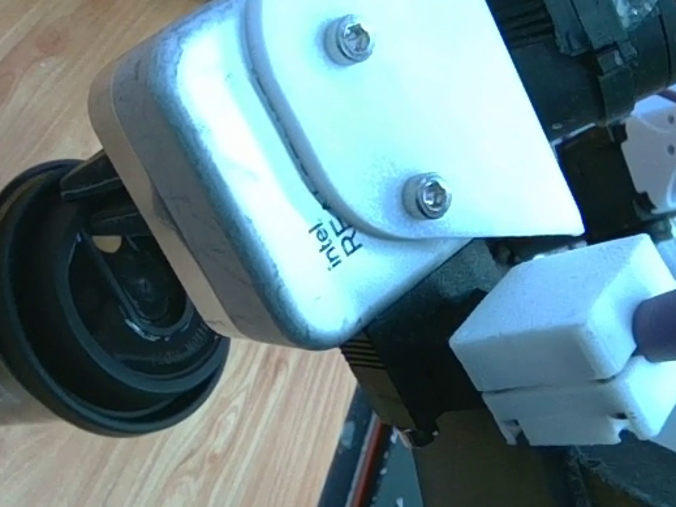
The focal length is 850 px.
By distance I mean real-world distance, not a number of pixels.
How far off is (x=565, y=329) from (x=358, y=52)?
3.6 cm

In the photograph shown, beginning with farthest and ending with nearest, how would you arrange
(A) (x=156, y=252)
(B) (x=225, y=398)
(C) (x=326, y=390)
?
(C) (x=326, y=390)
(B) (x=225, y=398)
(A) (x=156, y=252)

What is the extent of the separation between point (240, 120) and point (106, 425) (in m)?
0.17

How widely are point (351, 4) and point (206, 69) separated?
1.9 centimetres

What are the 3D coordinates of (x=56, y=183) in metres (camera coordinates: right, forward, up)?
(-0.085, 0.247, 0.021)

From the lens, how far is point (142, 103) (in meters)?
0.09

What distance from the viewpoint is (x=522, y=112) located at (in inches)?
4.33

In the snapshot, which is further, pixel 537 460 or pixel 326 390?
pixel 326 390

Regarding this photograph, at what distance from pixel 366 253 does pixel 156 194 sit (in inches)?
1.04

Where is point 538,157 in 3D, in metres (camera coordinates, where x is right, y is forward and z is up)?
(0.024, 0.111, 0.012)

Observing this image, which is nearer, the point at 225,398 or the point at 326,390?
the point at 225,398

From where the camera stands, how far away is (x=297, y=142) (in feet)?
0.31

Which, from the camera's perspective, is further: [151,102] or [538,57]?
[538,57]

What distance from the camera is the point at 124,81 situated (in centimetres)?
9.5

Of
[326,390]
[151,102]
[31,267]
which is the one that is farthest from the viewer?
[326,390]

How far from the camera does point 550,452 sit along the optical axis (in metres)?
0.10

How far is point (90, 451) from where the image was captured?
13.97 inches

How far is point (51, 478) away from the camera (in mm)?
336

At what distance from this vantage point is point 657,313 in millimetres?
91

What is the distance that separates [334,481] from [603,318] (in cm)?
40.8

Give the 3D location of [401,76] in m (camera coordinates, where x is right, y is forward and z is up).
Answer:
(0.007, 0.100, 0.020)

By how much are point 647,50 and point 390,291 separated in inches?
3.76

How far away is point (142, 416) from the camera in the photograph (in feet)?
0.83
